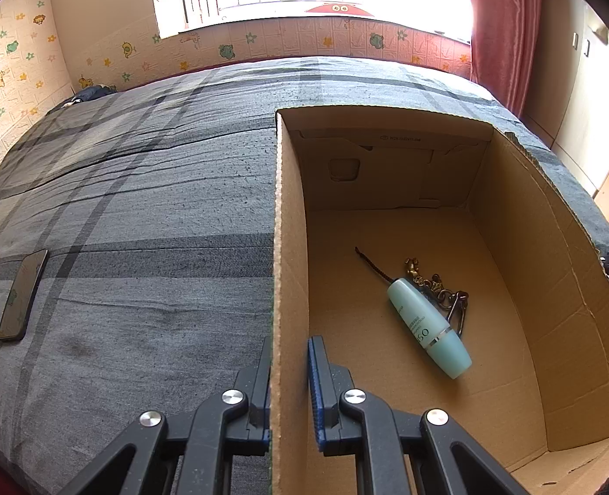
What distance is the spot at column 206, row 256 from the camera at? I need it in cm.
24.5 cm

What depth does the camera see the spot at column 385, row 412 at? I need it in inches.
2.6 in

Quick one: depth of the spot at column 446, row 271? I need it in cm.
22.6 cm

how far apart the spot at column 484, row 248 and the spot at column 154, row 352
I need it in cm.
33.0 cm

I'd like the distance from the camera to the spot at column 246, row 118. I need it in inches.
18.1 in

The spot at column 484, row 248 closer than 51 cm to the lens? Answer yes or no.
yes

